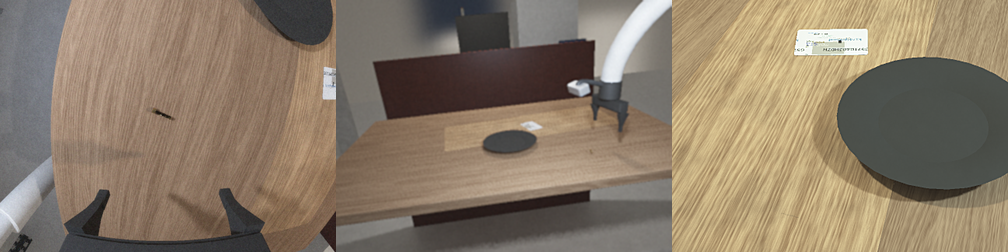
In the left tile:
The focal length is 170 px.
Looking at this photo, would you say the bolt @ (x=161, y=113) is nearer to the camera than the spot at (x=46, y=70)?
yes
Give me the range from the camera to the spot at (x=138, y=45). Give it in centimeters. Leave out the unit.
17.4
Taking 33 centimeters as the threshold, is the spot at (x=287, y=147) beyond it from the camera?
no
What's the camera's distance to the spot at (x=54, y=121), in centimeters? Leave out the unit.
19.6
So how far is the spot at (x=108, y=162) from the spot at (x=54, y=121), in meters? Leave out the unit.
0.093
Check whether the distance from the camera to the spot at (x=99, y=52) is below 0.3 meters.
yes
